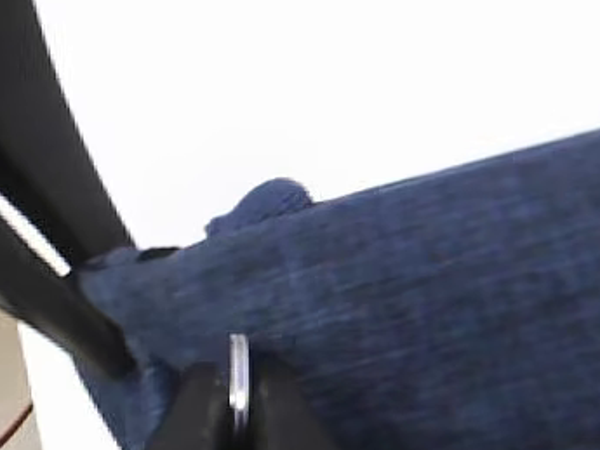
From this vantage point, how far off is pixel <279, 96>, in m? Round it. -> ~0.42 m.
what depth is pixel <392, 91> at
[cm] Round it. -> ~40 cm.
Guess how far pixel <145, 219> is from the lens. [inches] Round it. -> ~16 in.
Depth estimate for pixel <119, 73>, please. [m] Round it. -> ~0.45 m.
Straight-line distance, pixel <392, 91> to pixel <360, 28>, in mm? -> ~41 mm.
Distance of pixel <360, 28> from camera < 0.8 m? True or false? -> True.
